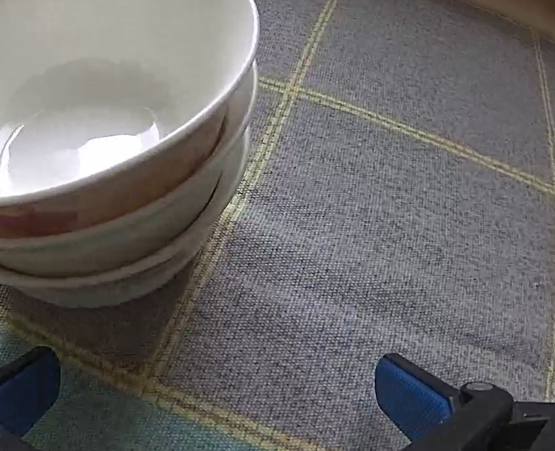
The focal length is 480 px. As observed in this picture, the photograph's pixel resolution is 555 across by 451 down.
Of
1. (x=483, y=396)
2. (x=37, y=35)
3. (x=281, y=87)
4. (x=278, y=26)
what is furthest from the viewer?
(x=278, y=26)

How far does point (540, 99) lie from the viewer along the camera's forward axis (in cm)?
26.5

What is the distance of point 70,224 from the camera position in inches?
3.64

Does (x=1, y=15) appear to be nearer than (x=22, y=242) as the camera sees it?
No

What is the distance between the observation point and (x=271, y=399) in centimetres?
15.5

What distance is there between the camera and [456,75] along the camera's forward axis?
0.263 m

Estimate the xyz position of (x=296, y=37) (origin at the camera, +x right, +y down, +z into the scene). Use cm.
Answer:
(1.2, -10.5, 26.1)

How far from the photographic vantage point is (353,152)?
0.218 metres

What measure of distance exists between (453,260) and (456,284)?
11mm

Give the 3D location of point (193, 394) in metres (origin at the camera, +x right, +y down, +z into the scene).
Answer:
(-0.027, 0.055, 0.152)

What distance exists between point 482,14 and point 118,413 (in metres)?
0.338

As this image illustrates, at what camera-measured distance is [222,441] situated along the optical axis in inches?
5.70

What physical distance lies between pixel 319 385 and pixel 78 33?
0.146 meters

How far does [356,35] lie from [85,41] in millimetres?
170

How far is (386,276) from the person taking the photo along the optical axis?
0.606ft

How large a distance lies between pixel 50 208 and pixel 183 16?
0.085 m

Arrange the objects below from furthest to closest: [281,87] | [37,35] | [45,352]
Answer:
[281,87], [37,35], [45,352]

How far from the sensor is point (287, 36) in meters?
0.260

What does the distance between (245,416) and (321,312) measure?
0.046 metres

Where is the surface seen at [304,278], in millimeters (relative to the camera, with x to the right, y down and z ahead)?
(10, 20, 180)

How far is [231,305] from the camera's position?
0.171 meters

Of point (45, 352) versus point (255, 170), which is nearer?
point (45, 352)

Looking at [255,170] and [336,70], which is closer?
[255,170]
